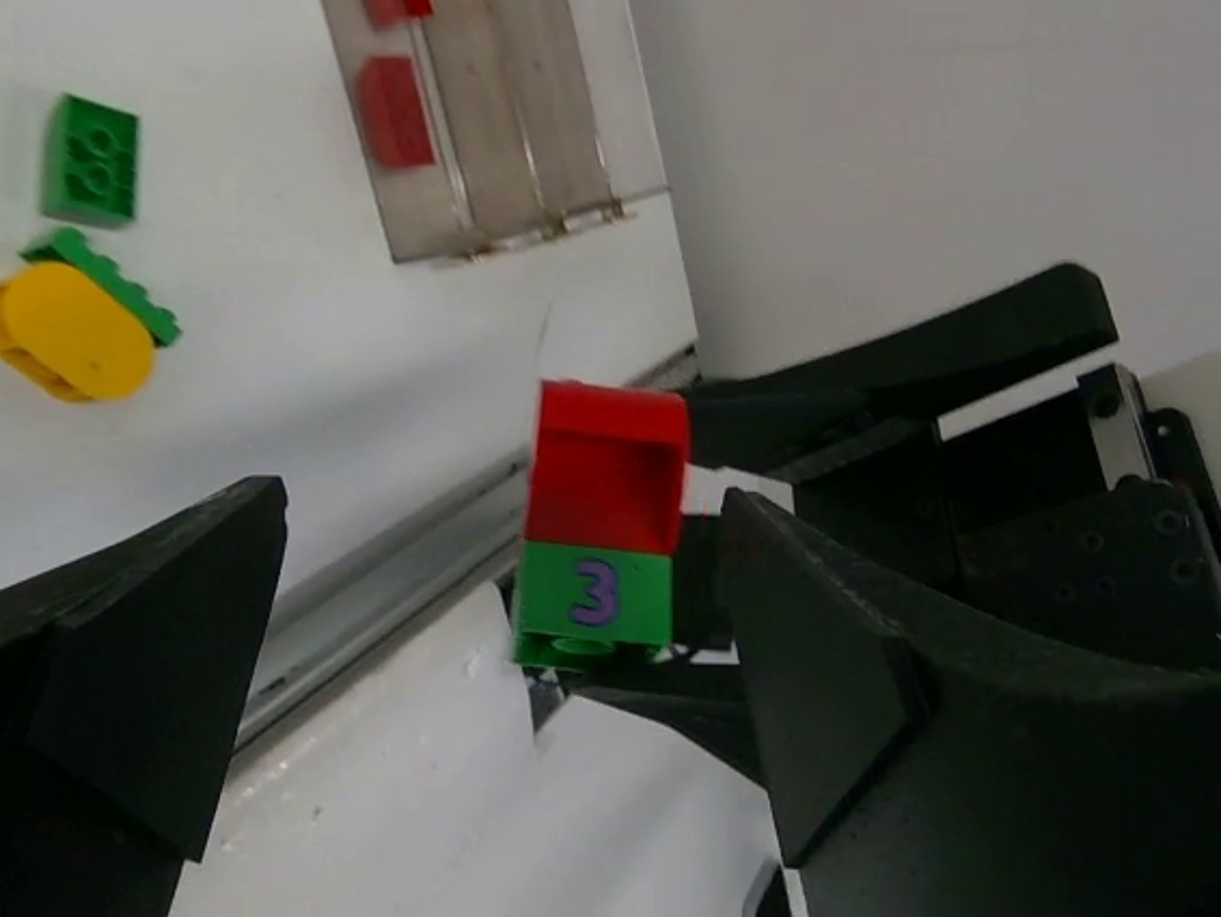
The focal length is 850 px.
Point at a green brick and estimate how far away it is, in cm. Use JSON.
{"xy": [585, 598], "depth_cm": 17.5}
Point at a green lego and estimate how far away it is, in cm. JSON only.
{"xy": [63, 247], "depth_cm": 33.1}
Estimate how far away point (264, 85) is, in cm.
44.2
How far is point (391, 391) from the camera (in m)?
0.503
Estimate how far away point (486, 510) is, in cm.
57.5
